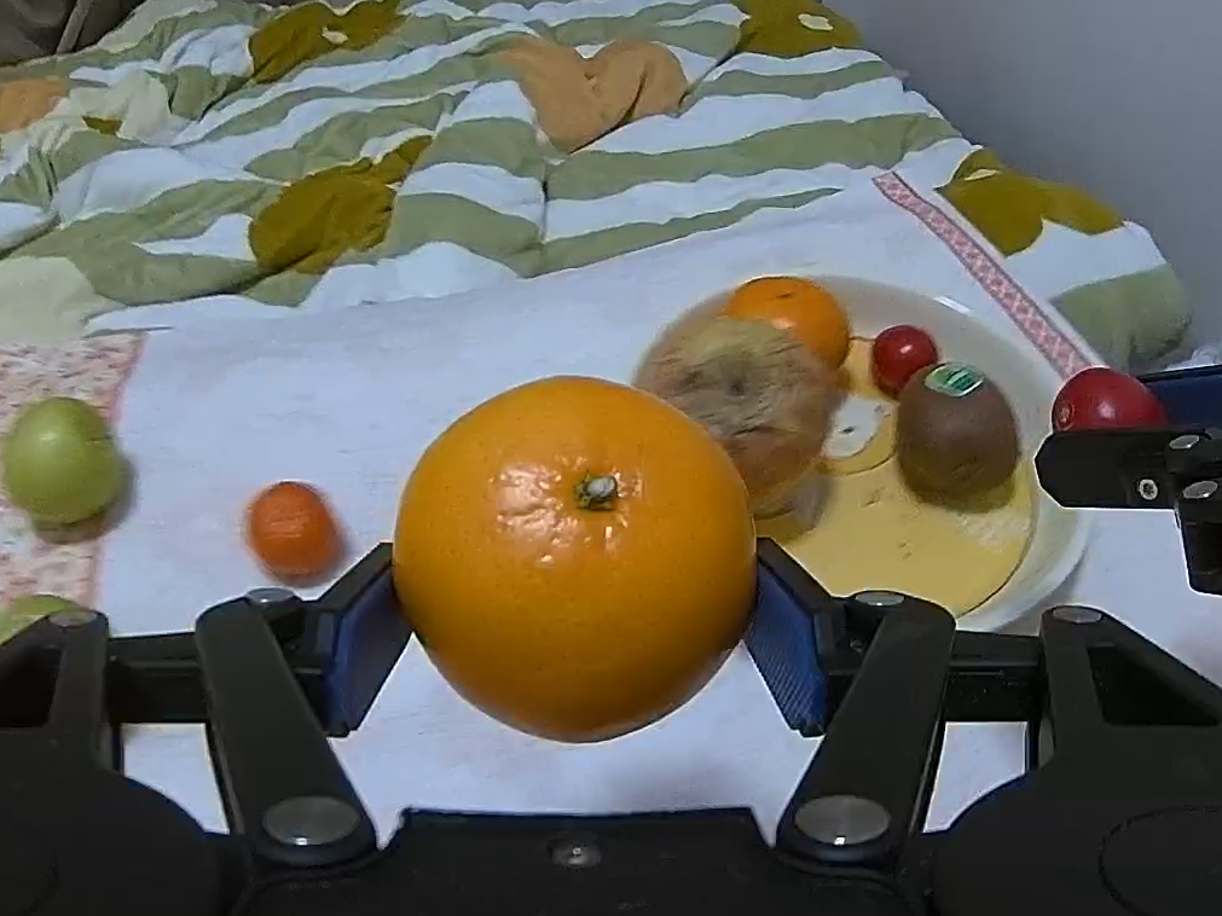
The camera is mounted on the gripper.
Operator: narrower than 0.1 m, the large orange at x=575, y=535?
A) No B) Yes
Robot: B)
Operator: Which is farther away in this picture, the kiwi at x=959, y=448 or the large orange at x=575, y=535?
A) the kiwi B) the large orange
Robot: A)
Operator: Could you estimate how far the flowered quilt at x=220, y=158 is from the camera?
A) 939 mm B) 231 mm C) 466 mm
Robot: A)
